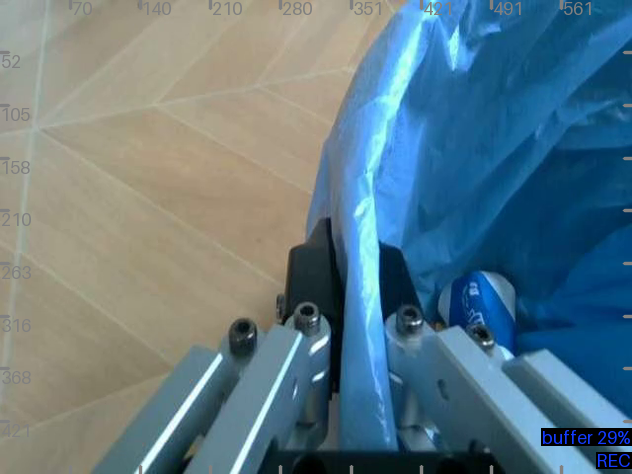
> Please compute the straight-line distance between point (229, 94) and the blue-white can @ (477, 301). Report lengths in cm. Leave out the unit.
57.0
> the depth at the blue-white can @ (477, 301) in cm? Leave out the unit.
21.8
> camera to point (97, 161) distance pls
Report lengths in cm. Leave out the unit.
54.6
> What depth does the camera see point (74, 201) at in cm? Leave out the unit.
50.8
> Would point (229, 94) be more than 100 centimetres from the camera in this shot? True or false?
false
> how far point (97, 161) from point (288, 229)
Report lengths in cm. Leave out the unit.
34.4
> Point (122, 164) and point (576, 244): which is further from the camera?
point (122, 164)
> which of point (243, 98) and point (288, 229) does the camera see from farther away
point (243, 98)
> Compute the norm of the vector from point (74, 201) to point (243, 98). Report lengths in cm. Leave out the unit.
32.4
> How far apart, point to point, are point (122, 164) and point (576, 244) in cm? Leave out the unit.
61.2
